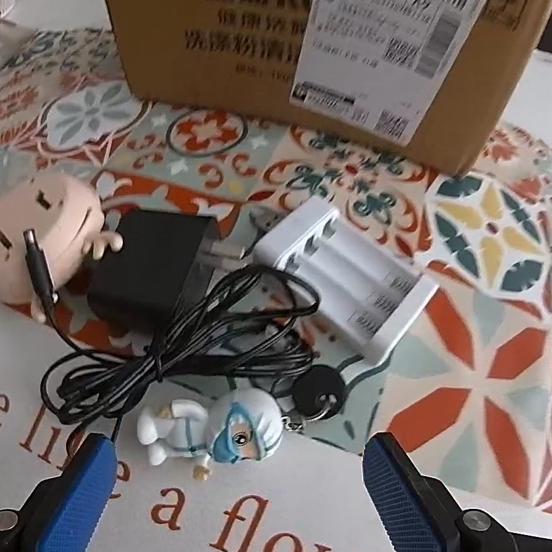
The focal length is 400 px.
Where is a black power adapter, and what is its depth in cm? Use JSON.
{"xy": [155, 269], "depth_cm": 15.5}
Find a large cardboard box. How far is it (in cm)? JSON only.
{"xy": [319, 20], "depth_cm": 15.3}
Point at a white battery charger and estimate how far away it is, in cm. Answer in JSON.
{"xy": [348, 275], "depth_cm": 17.8}
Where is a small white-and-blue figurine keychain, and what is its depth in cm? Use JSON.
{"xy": [214, 432], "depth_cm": 13.5}
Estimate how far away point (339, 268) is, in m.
0.179
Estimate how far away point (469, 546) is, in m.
0.065
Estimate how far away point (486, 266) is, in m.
0.189
